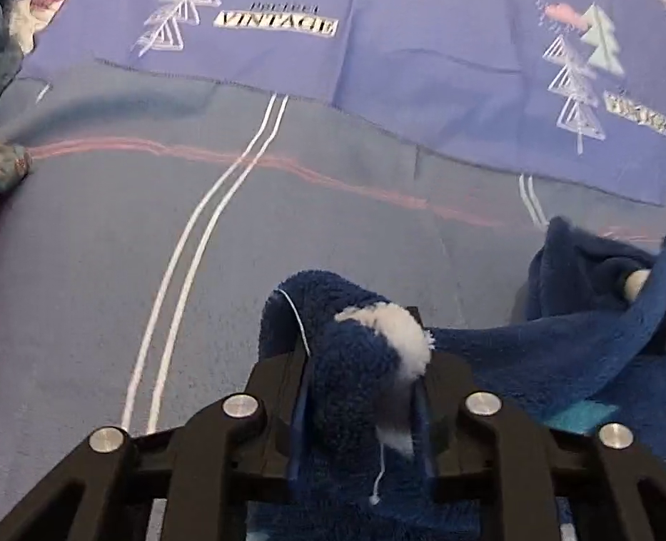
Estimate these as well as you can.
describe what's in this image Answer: A black two-jaw gripper pinches a dark blue fuzzy fabric item with a white patch, above a grey-blue cloth with a purple tree-print section.
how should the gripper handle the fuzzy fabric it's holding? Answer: Keep a firm pinch on the bunched fold and lift slowly so the soft fabric doesn't slip or snag.
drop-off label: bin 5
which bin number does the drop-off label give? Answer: bin 5
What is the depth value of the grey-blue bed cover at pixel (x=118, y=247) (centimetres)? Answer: 24.9 cm
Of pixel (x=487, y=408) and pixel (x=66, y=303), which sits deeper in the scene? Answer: pixel (x=66, y=303)
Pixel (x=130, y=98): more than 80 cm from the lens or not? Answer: no
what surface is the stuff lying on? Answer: a cloth cover with white and pinkish-red lines
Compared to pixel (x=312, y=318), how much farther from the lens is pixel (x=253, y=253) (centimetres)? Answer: 14.5 cm
